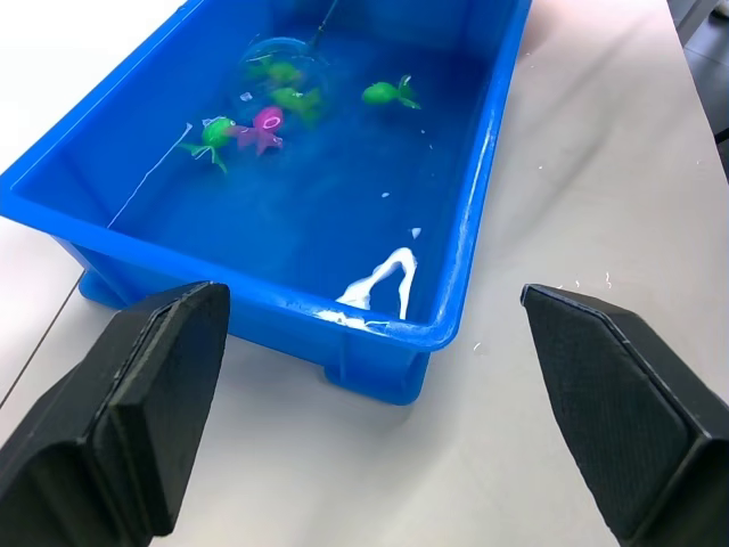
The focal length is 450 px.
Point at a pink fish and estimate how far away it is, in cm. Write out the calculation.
Position in the image: (269, 120)
Opposite edges: (238, 146), (281, 123)
Span in pixels = sqrt((281 - 238)^2 + (146 - 123)^2) = 49 px
Physical span: about 3.0 cm
Distance = focal length * physical span / span in pixels = 450 * 3.0 / 49 = 27.6 cm
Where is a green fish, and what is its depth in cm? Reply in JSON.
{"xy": [381, 94], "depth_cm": 29.4}
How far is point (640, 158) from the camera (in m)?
0.313
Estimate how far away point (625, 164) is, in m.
0.310
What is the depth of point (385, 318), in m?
0.153
